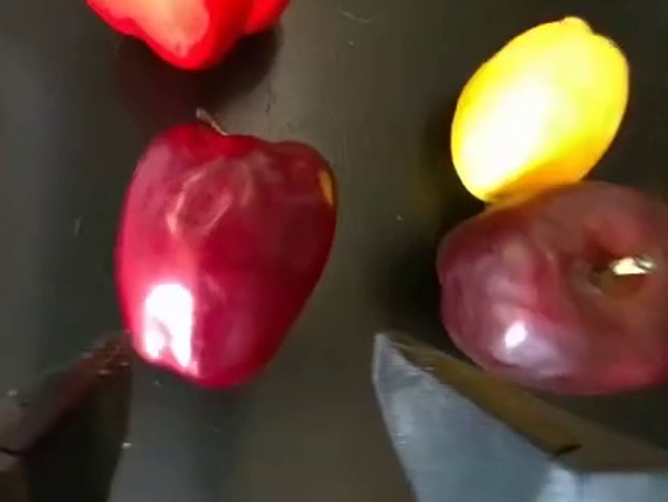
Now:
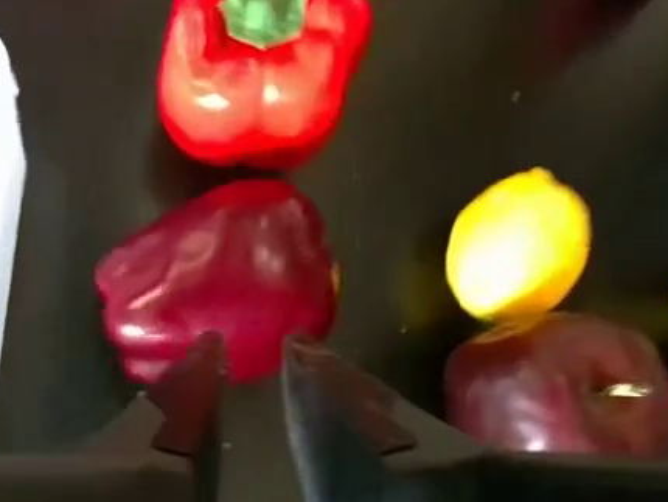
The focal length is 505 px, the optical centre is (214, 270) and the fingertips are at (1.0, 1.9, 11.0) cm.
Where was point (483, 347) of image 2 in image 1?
[471, 226]
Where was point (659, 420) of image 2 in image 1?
out of view
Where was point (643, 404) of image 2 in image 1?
[655, 284]
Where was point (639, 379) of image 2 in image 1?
[644, 252]
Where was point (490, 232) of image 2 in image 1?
[499, 95]
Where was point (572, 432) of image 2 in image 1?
[556, 316]
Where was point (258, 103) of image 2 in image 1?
out of view
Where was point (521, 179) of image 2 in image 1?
[542, 30]
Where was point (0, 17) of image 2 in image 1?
out of view
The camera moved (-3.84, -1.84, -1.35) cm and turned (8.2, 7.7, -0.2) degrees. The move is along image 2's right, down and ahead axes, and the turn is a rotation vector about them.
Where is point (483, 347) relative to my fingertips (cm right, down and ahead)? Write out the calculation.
Same point in image 1: (471, 226)
Lens distortion: small
Corrected for the turn = (471, 226) rotated by (-8.2, -7.7, 0.2) degrees = (390, 300)
Disparity in x = 390 - 483 = -93 px
Pixels from centre = 390 - 214 = 176 px
Depth = (focal length · move right - pixels from centre · move ahead) / disparity = (505 · (-3.84) - 176 · (-1.35)) / (-93) = (-1939.2 - (-237.6)) / (-93) = -1701.6 / (-93) = 18.3 cm
Right of the camera = (x - centre x) · depth / focal length = (483 - 214) · 18.3 / 505 = 9.7 cm
Down from the camera = (y - centre y) · depth / focal length = (347 - 270) · 18.3 / 505 = 2.8 cm
From the fingertips = (right, down, depth) - fingertips = (9.7, 2.8, 18.3) - (1.0, 1.9, 11.0) = (8.7, 0.9, 7.3) cm
Would the fingertips close on that exact spot? no
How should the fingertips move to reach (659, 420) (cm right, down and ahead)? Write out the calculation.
Same point in image 1: out of view, so can't triangulate
Depth by eye ≈ 15.7 cm
Right of the camera ≈ 14.0 cm
Down from the camera ≈ 4.7 cm
From the fingertips = (right, down, depth) - fingertips = (14.0, 4.7, 15.7) - (1.0, 1.9, 11.0) = (13.0, 2.8, 4.7) cm
Would the fingertips close on that exact spot? no
